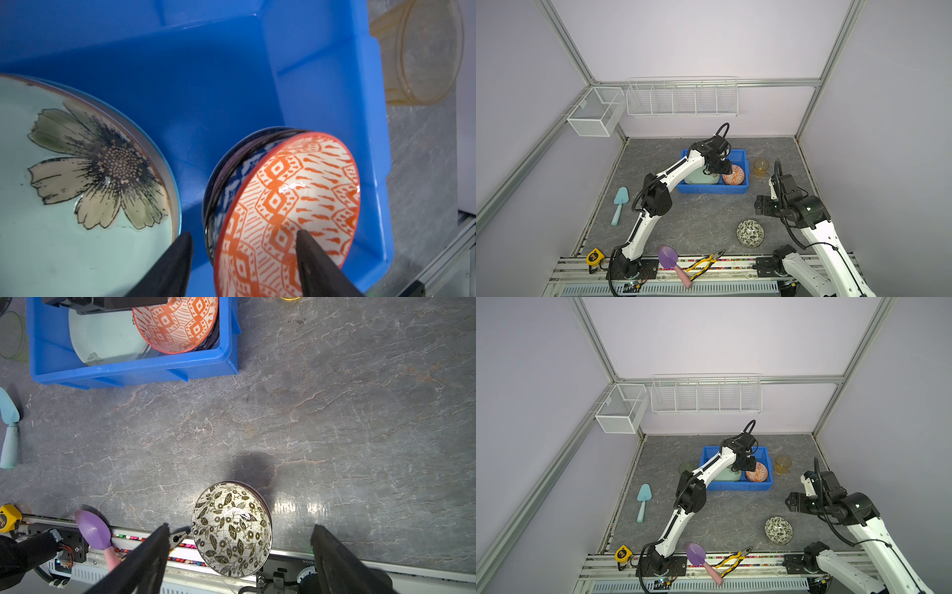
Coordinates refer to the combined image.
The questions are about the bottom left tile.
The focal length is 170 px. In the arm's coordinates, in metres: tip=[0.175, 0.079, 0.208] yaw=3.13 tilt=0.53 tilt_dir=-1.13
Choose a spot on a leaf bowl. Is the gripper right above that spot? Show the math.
Leaf bowl: pixel (229, 536)
Spot straight below the gripper: (268, 472)
Error right in the image ≈ -0.059 m
Error up in the image ≈ -0.093 m
Image right, in the arm's axes = (cos(yaw), sin(yaw)) = (cos(3.13), sin(3.13)) = (-1.000, 0.012)
Image up, in the arm's axes = (-sin(yaw), cos(yaw)) = (-0.012, -1.000)
Move = error right * image right + error up * image up = -0.059 * (-1.000, 0.012) + (-0.093) * (-0.012, -1.000) = (0.060, 0.092) m
Target = tip + move = (0.175, 0.079) + (0.060, 0.092) = (0.235, 0.171) m
Distance to move = sqrt(0.060^2 + 0.092^2) = 0.110 m
Lined up (within 0.02 m)? 0.110 >= 0.02, so no
